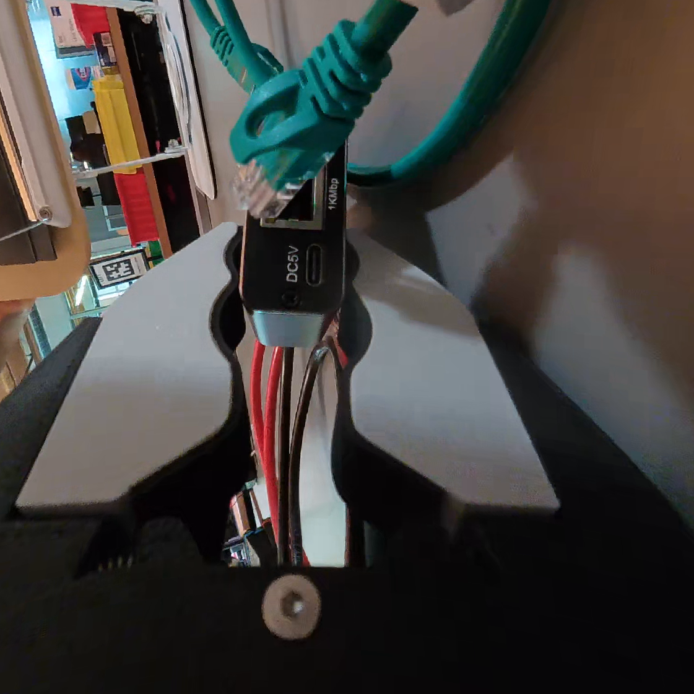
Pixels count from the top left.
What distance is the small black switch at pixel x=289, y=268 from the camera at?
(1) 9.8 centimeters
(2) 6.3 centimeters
1

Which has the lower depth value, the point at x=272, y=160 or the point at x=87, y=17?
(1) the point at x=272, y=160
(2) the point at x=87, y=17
1

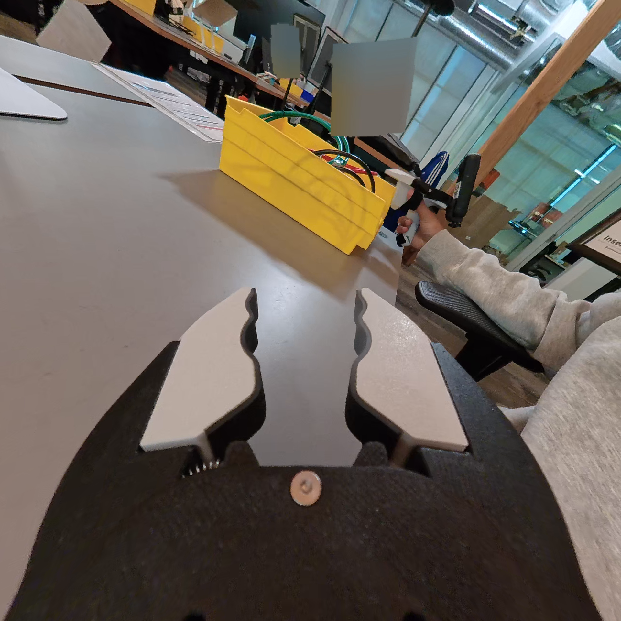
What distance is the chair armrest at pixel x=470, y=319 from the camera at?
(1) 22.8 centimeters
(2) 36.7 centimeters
2

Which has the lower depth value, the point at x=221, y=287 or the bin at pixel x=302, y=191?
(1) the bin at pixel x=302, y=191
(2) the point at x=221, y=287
2

